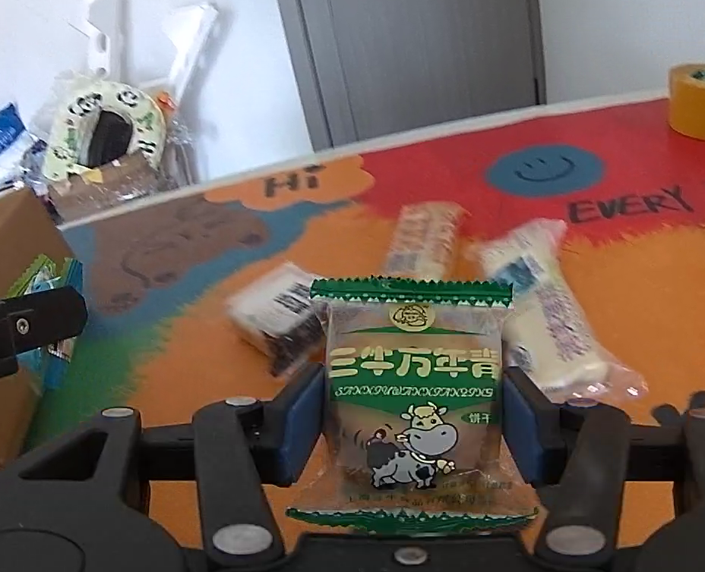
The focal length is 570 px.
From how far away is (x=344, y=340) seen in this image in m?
0.127

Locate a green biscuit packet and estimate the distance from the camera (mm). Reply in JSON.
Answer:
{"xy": [414, 402], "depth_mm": 121}

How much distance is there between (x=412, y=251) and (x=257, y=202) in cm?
19.9

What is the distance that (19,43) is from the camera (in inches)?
63.97

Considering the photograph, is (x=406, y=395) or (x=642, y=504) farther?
(x=642, y=504)

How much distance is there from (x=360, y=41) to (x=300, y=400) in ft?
6.044

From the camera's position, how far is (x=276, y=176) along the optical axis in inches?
20.41

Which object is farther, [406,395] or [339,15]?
[339,15]

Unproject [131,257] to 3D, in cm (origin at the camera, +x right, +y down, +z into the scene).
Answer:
(-18.6, -2.1, 45.4)

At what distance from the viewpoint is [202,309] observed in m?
0.371

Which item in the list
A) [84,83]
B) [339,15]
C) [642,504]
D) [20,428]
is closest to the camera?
[642,504]

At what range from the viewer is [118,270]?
0.441 metres

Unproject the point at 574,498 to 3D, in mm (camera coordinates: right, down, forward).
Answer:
(28, 28, 66)

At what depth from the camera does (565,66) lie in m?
1.621

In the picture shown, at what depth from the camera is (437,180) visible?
444 mm

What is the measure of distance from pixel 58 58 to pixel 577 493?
209.2 centimetres

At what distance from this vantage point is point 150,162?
1.614m

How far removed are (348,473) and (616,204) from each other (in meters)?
0.319
